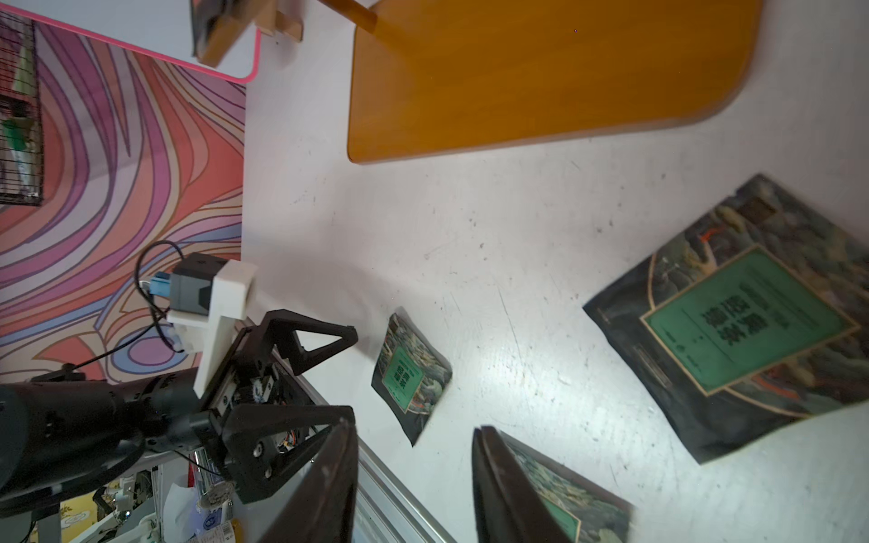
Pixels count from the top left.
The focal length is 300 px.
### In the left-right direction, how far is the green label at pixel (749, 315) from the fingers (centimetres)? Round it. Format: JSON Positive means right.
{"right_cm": 14}

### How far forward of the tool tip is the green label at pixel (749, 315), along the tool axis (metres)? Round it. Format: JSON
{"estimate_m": 0.04}

